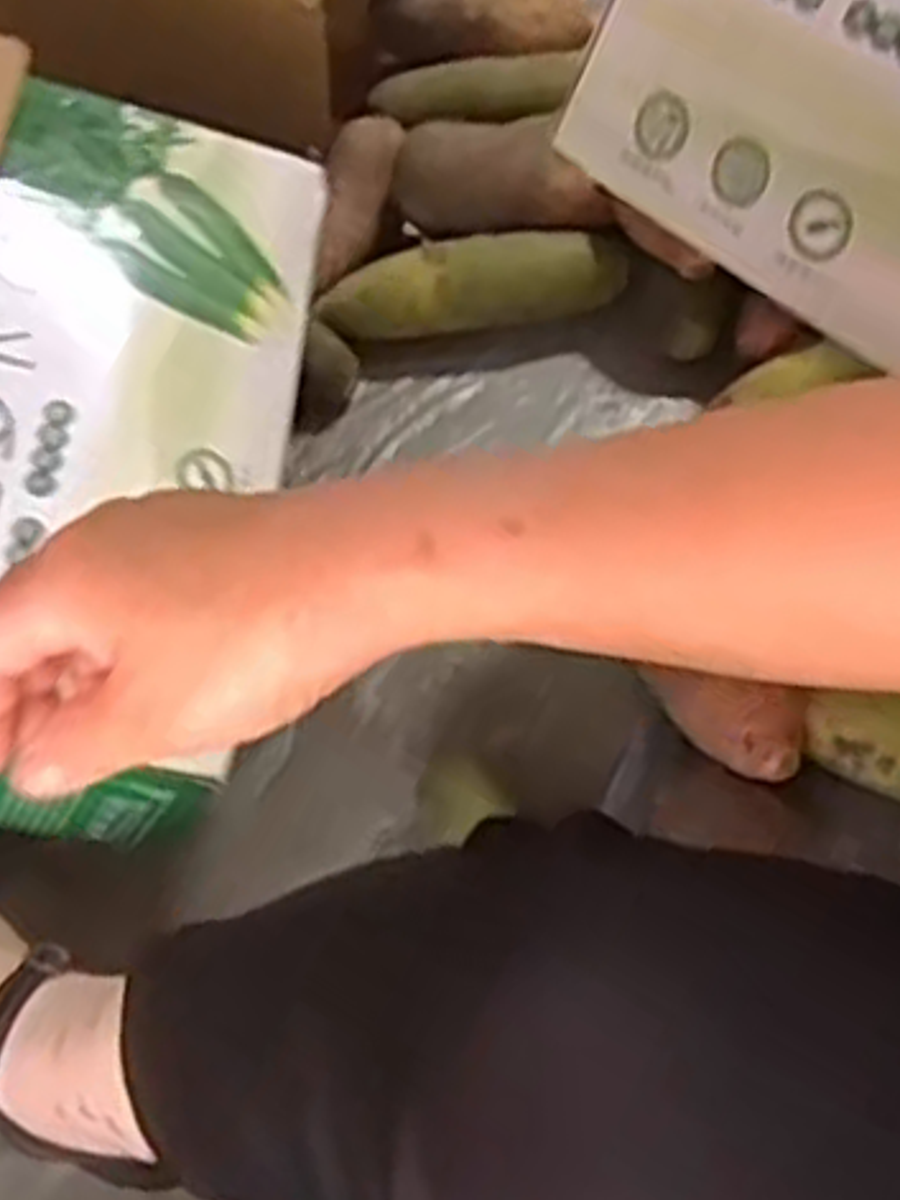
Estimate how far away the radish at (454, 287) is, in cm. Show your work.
Opposite edges: (316, 307), (629, 263)
Real size ~ 19.5 cm
Size in the image = sqrt((629 - 316)**2 + (307 - 263)**2) = 316 px
Focal length ~ 1520 px
Depth = focal length * real size / size in the image = 1520 * 19.5 / 316 = 93.8 cm
